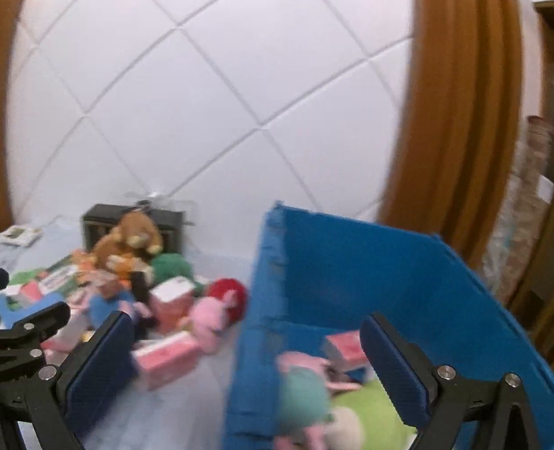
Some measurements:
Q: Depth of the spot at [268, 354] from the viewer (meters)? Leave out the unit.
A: 0.202
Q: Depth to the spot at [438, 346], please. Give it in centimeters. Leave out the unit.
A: 43.8
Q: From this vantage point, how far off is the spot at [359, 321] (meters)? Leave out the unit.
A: 0.663
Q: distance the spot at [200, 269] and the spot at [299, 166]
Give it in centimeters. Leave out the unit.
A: 44.1
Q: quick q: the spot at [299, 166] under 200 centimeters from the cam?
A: Yes
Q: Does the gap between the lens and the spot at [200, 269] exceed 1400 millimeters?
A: No
